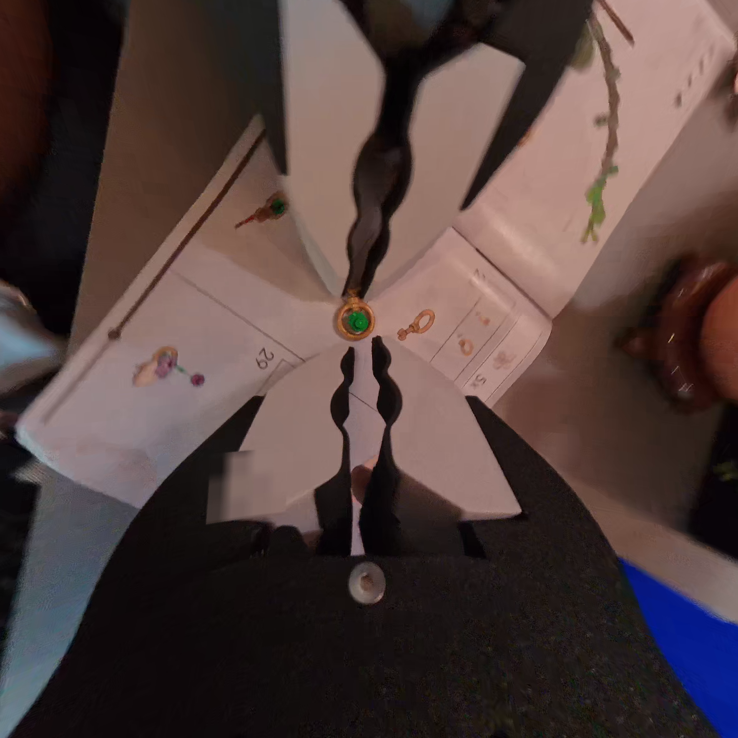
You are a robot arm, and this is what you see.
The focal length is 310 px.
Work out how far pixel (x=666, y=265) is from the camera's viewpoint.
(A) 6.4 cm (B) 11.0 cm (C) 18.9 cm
C
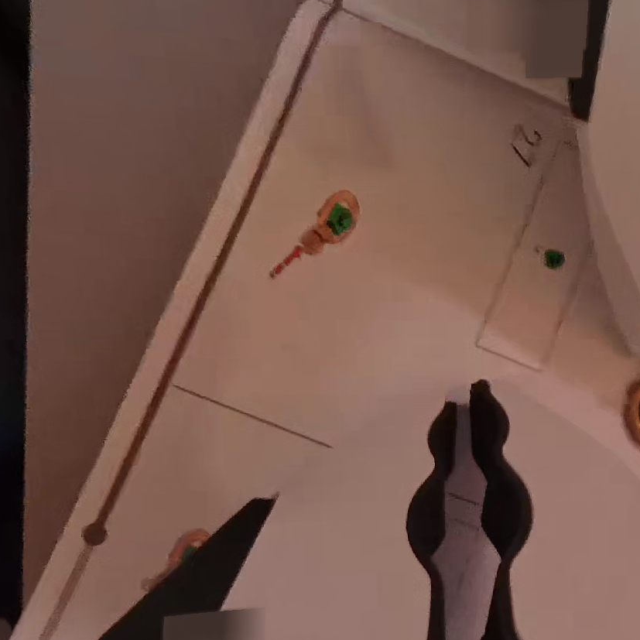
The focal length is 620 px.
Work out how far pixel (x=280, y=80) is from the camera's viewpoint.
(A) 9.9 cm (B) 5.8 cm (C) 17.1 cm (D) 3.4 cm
C
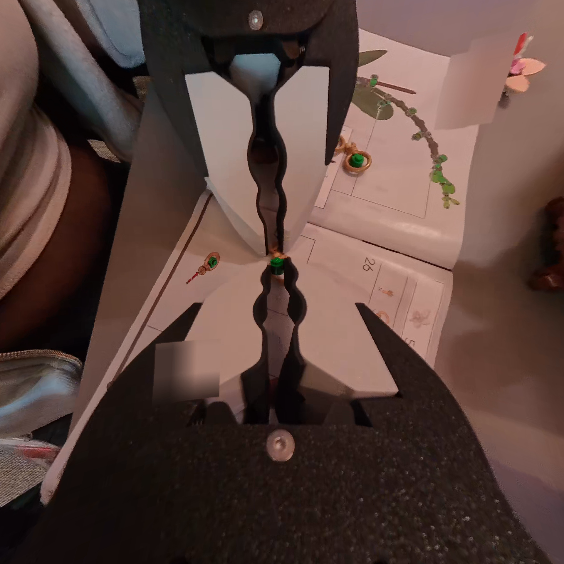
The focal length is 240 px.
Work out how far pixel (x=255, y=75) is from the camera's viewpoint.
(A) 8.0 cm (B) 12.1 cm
B
